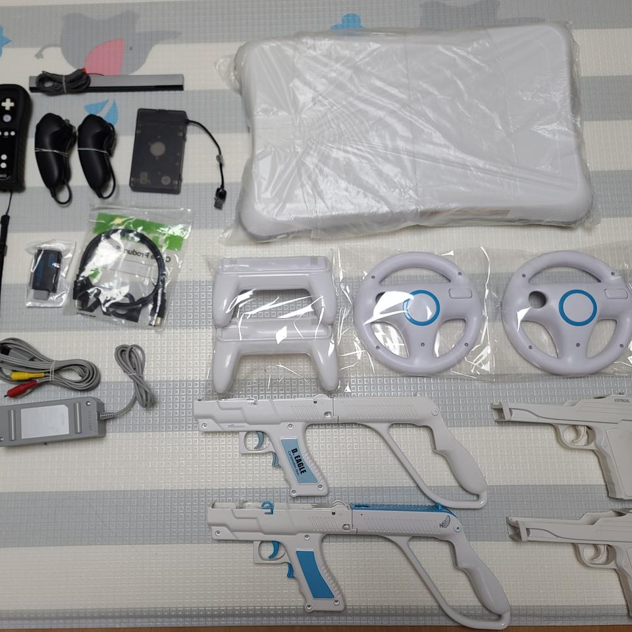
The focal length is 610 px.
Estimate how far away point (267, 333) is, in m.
0.85
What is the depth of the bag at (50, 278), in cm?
90.7
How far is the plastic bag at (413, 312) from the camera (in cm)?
87.8
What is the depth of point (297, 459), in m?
0.82
